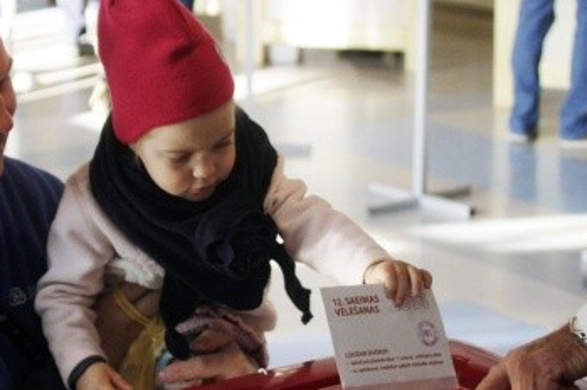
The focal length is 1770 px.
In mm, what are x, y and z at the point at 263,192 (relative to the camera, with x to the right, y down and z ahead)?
(-40, -3, 2323)

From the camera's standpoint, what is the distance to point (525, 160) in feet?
22.6

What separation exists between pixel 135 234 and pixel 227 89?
0.22 meters

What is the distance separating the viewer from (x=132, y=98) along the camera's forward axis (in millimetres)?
2154

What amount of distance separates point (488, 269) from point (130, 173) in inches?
132

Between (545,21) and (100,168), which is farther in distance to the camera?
(545,21)

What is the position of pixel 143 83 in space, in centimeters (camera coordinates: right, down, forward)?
(-18, -14, 213)

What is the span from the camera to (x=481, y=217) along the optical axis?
20.0ft

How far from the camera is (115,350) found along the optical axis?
228cm

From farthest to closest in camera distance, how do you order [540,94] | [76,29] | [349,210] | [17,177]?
[76,29]
[540,94]
[349,210]
[17,177]

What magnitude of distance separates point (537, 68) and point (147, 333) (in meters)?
5.04

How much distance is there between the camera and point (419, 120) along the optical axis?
6287 mm

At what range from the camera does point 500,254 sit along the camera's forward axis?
5653 mm

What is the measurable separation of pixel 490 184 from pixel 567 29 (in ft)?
5.57

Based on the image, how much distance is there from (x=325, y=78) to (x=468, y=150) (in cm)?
169

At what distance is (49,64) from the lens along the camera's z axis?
8.96 m

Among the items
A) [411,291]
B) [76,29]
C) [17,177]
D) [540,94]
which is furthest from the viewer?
[76,29]

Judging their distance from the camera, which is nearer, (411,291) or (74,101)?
(411,291)

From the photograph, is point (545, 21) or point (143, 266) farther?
point (545, 21)

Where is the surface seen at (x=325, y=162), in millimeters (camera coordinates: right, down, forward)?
(124, -127, 6880)

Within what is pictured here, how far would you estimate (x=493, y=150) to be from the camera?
705cm

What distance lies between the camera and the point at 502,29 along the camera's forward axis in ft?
25.5

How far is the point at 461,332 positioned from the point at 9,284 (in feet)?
9.18
